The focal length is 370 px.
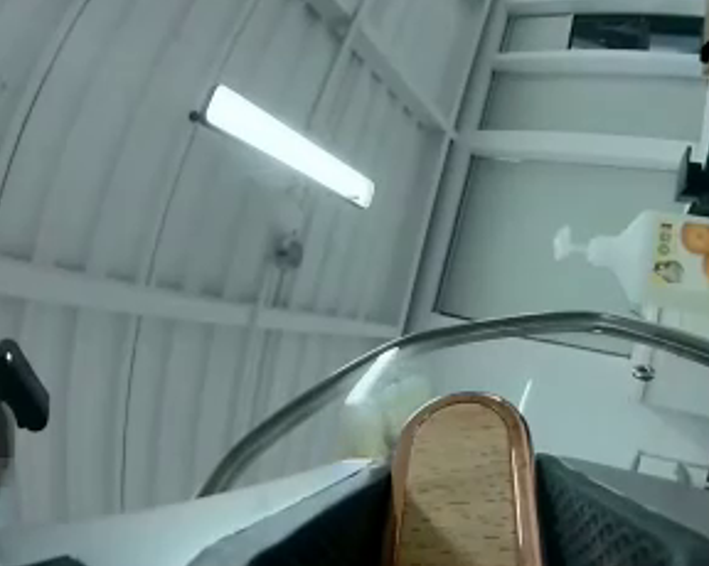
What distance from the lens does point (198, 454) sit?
2193 mm

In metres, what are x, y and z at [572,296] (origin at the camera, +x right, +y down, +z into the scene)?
(1.716, 0.113, 2.614)

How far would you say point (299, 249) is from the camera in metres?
2.112

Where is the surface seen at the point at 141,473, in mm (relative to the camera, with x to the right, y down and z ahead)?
(-1219, 1016, 1920)

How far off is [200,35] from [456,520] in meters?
2.307

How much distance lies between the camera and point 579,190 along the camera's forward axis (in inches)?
107.61

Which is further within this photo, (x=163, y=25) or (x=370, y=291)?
(x=370, y=291)

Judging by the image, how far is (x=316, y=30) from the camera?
88.87 inches

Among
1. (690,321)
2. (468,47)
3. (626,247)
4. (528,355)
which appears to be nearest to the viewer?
(626,247)

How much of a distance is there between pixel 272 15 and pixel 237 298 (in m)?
1.680

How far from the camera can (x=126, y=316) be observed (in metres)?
1.808

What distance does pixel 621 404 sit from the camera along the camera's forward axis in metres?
2.109

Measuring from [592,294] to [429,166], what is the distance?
189.4 centimetres

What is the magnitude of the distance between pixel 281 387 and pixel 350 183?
1.471 metres

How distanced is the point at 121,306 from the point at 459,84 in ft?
10.992

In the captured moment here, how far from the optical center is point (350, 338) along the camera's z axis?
3136 mm

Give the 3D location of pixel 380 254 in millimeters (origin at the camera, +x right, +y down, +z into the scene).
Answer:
(214, -243, 3212)

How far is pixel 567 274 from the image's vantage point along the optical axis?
105.33 inches

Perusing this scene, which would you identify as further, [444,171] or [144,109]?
[444,171]

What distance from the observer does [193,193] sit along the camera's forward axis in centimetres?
196.1

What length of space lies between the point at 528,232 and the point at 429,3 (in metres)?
2.369

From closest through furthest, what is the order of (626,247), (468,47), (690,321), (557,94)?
(626,247), (690,321), (557,94), (468,47)

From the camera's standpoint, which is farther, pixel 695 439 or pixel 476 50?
pixel 476 50
